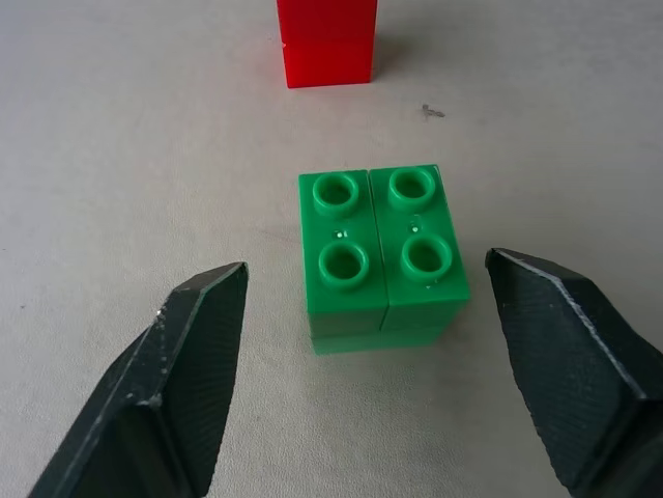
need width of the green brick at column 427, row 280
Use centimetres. 1.6 cm.
